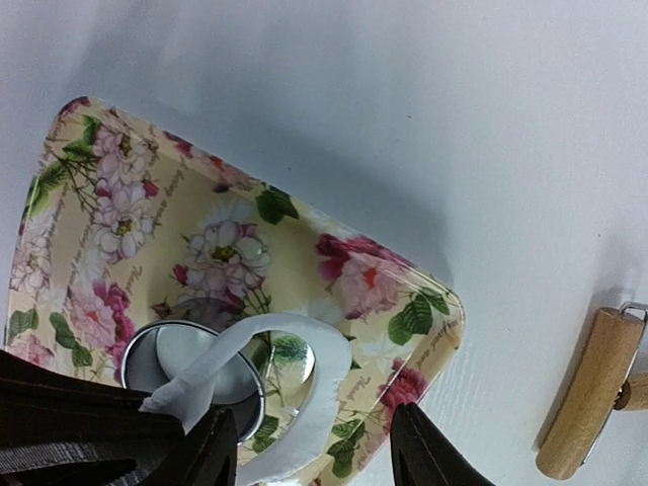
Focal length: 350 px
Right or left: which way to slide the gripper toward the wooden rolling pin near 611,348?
right
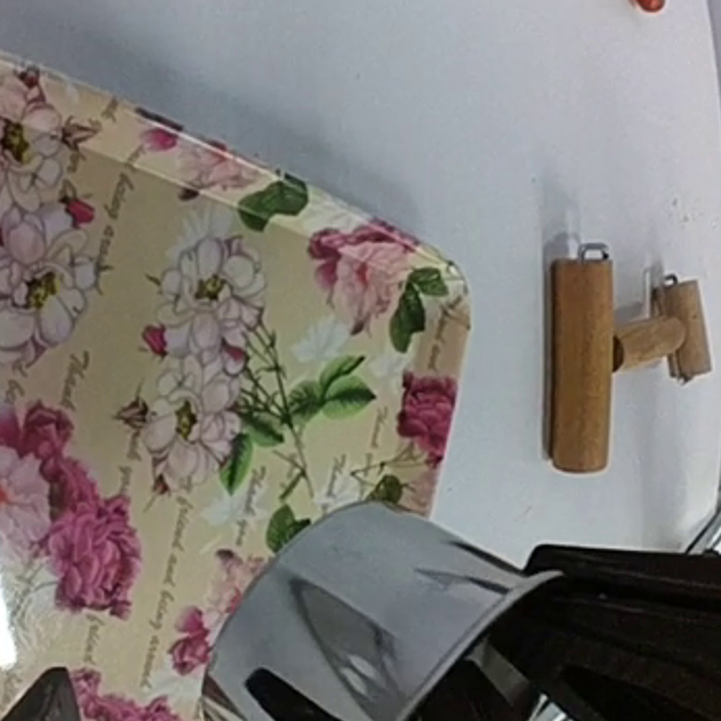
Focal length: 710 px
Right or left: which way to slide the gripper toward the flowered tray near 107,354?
left
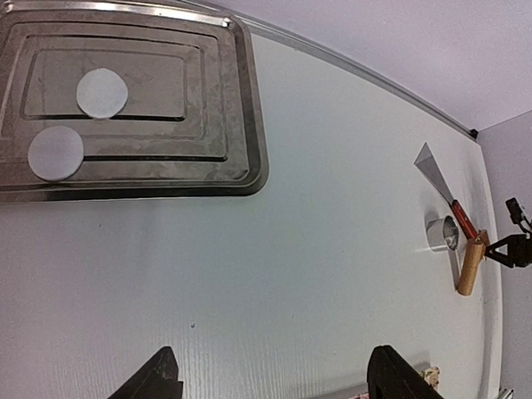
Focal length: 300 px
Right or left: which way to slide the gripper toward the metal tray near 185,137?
left
